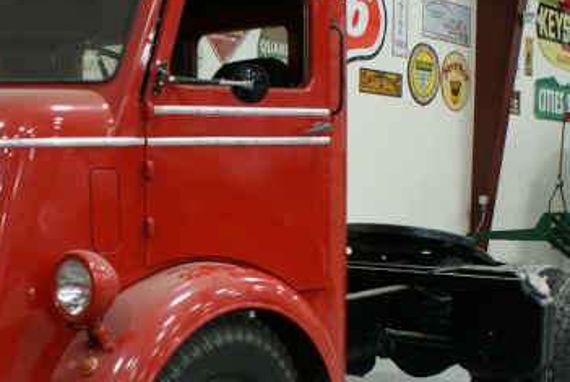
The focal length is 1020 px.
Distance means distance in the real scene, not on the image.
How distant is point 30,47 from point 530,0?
34.3 ft

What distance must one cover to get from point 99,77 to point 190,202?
49cm

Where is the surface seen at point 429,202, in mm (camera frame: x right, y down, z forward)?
(1510, 128, 11097)

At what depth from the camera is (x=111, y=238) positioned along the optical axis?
3.04 m

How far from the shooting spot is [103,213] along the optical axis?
9.90 ft

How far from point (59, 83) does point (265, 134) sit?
0.72 metres

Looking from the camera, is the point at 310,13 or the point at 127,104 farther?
the point at 310,13

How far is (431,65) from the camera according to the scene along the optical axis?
11.1 m

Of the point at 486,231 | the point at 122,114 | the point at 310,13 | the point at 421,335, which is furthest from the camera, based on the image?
the point at 486,231

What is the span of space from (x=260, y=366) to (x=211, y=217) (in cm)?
51

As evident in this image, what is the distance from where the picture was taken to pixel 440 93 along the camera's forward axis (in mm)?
11240

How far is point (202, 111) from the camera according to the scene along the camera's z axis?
3.26 metres

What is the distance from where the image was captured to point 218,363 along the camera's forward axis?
302cm

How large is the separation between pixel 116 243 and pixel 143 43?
62 centimetres

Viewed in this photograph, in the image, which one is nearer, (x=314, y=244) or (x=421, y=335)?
(x=314, y=244)

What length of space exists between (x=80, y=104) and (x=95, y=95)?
0.10 metres

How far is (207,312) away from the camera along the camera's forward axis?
9.63 feet

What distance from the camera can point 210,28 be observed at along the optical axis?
12.7 ft

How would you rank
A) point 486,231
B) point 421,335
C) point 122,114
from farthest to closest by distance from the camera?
point 486,231 > point 421,335 > point 122,114

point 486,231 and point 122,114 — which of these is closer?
point 122,114

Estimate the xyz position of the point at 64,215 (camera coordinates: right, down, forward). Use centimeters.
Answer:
(-64, 7, 291)

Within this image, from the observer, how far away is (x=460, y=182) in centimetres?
1165

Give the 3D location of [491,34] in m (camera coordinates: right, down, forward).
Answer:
(2.25, -1.72, 11.80)
